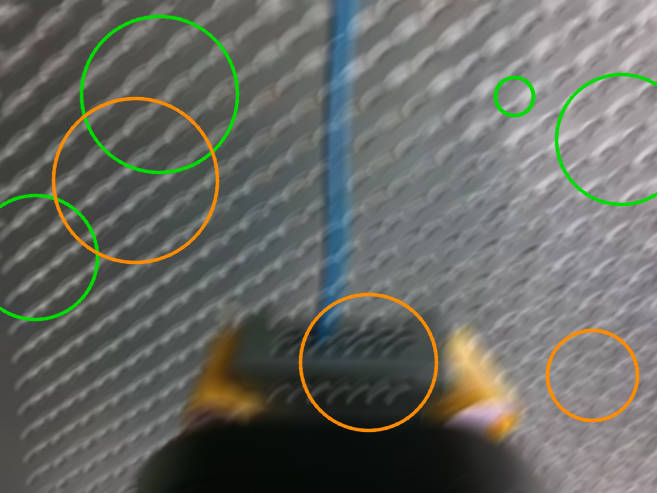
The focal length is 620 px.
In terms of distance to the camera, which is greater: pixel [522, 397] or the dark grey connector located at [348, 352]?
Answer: pixel [522, 397]
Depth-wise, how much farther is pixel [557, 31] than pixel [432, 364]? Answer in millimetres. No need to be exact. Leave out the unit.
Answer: 155
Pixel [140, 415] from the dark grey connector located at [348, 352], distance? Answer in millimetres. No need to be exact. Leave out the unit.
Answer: 302
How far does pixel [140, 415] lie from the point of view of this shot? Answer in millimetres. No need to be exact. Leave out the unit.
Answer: 384
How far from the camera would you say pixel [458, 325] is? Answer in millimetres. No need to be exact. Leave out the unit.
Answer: 338
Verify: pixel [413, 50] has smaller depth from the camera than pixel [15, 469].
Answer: Yes
